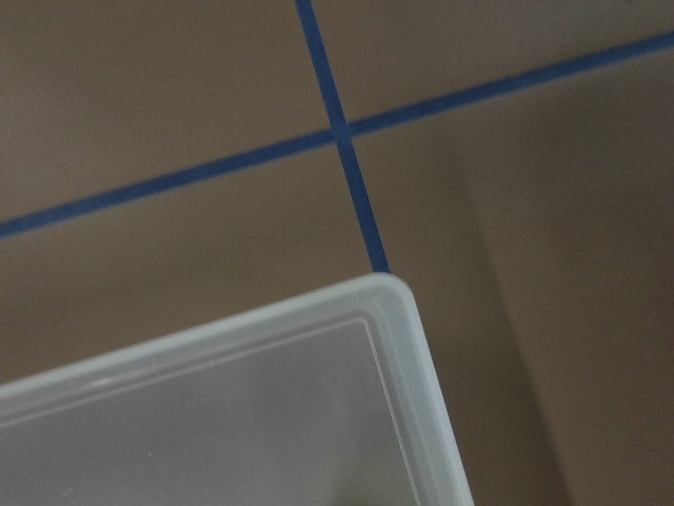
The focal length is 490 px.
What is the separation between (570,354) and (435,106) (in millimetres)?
193

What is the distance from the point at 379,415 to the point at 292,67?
255 mm

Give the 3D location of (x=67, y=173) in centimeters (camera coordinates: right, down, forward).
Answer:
(-19.7, -6.0, 35.8)

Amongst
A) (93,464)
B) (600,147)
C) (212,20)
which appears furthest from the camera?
(212,20)

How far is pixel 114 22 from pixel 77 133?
92 millimetres

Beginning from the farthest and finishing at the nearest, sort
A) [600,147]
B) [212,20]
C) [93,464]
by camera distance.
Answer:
[212,20] > [600,147] > [93,464]

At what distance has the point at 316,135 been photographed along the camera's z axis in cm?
35.4

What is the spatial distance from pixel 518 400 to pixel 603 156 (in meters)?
0.179

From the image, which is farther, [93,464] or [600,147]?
[600,147]

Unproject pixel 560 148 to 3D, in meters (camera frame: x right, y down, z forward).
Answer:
(0.157, -0.076, 0.345)

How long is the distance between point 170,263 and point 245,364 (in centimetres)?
8.9

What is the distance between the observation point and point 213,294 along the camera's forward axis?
33.9 cm

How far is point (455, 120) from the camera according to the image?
0.351 m

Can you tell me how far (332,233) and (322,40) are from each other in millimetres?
147

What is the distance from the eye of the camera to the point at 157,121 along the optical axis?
1.184 feet

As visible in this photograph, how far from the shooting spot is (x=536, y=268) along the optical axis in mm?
332

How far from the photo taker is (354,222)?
0.343m

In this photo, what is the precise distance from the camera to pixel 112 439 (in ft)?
1.065

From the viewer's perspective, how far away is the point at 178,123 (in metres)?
0.360

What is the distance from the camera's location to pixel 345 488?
314 mm

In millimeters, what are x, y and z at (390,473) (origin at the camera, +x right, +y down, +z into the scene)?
(34, 140, 314)

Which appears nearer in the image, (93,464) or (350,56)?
(93,464)
